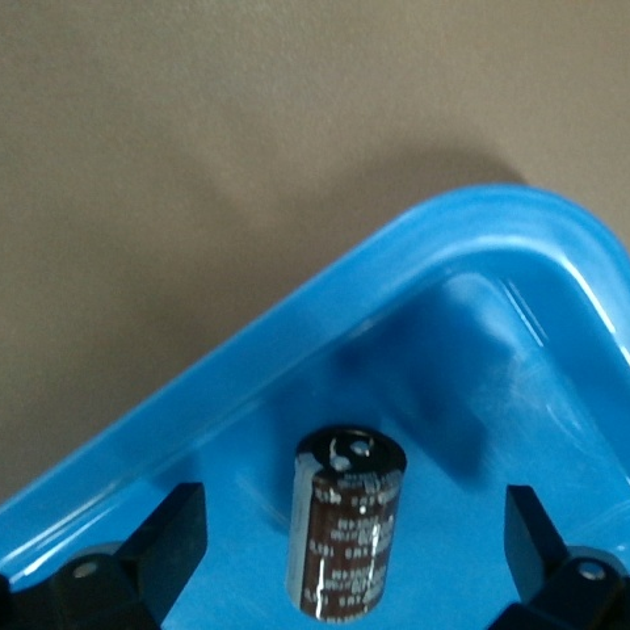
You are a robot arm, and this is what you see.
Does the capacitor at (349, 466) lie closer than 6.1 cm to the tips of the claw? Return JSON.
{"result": true}
